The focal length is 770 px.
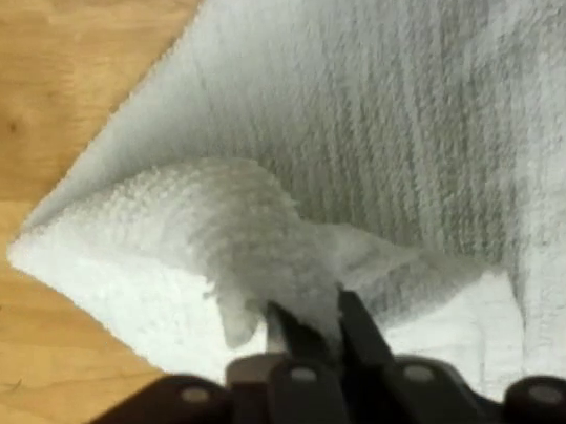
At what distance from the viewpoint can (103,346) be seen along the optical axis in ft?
1.127

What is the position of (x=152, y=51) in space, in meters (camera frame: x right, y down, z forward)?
(-0.046, -0.056, 0.268)

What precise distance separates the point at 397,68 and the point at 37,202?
6.07 inches

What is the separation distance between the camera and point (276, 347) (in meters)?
0.149

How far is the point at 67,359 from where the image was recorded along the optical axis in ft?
1.147

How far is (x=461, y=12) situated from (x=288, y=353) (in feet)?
0.419

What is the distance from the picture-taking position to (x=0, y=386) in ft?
1.191

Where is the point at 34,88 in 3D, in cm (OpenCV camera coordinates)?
(-9.3, -4.6, 27.9)

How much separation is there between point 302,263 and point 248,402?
52mm

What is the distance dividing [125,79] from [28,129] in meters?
0.046

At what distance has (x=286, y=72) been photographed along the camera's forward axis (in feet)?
0.787

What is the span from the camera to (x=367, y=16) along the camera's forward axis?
0.761ft

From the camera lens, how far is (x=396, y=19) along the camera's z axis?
231 millimetres

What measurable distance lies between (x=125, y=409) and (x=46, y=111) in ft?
0.639

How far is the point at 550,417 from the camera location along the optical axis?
0.399 ft

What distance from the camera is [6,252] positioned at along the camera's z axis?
32.1 centimetres

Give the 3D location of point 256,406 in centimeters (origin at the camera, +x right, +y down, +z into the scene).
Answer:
(-0.4, 3.2, 12.5)
